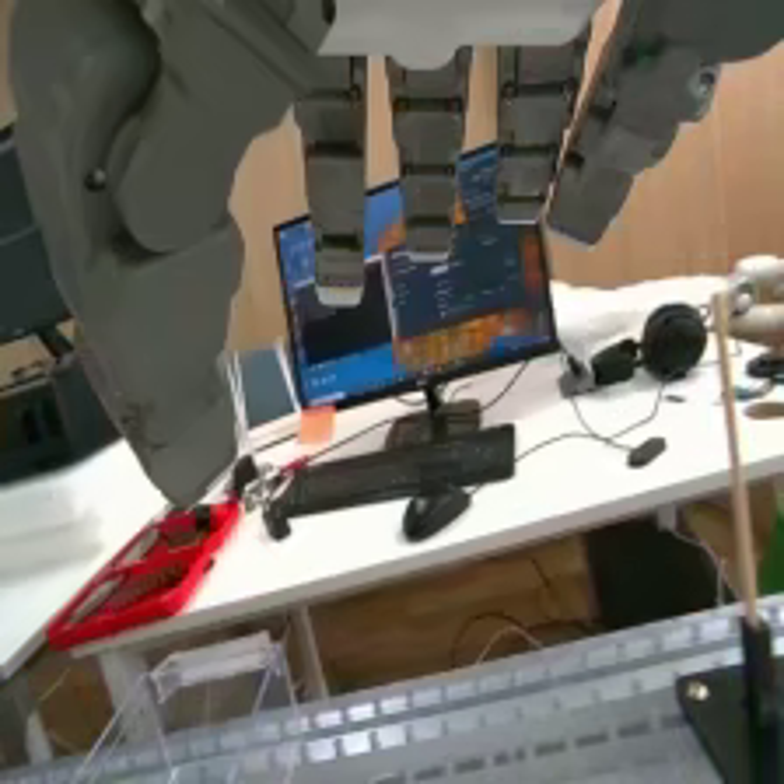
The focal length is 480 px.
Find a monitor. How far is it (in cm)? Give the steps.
Pixel: (414, 323)
Edge pixels: (287, 315), (543, 243)
Apparent span = √((543 − 287)² + (315 − 243)²) = 266 px
Physical span ≈ 54.3 cm
Distance = focal length × physical span ÷ apparent span = 480 × 54.3 ÷ 266 = 98.0 cm
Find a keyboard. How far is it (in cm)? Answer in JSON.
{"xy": [484, 456], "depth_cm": 78.9}
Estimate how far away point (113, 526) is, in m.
1.00
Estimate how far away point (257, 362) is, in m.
2.47
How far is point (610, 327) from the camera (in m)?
0.99
